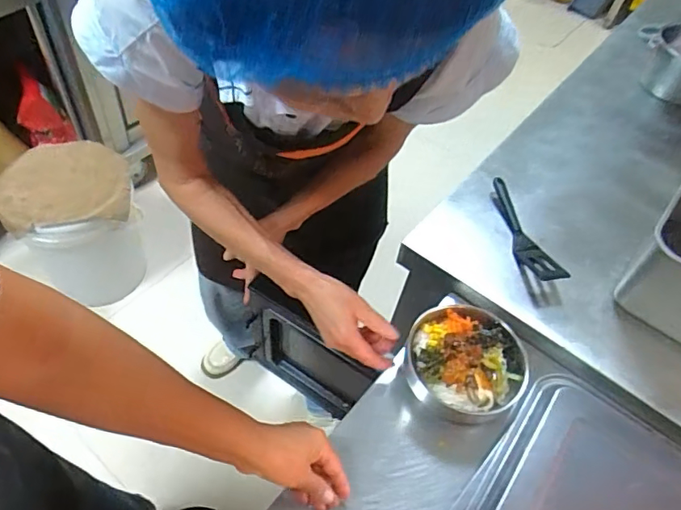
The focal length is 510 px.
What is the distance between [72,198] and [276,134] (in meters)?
0.867

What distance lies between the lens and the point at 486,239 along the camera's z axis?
748 millimetres

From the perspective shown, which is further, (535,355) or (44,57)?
(44,57)

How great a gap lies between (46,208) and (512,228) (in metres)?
1.036

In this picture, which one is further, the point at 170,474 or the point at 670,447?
the point at 170,474

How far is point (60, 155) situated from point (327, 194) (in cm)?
90.9

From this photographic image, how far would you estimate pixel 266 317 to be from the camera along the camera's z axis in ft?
2.645

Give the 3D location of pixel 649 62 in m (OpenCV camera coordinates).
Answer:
(0.594, -0.371, 1.022)

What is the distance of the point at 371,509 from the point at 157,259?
111.3 centimetres

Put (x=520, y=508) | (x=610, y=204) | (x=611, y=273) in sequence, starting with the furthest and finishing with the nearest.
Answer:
(x=610, y=204) → (x=611, y=273) → (x=520, y=508)

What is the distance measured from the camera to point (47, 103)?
1.360 m

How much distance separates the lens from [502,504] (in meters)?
0.526

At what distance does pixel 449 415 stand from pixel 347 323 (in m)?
0.152

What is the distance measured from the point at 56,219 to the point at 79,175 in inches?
5.36

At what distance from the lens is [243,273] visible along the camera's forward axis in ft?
2.807

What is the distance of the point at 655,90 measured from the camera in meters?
1.019

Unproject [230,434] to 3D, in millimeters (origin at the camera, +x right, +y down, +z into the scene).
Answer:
(-95, 154, 437)

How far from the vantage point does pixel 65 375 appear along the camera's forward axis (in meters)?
0.364

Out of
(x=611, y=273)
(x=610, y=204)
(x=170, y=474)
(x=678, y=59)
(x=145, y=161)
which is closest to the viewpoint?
(x=611, y=273)

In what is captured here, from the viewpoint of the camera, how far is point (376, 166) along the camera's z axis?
0.698 metres

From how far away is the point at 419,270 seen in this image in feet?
2.426

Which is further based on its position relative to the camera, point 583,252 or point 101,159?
point 101,159

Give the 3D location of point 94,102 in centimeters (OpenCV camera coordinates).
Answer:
(-69.9, -43.1, 142.6)
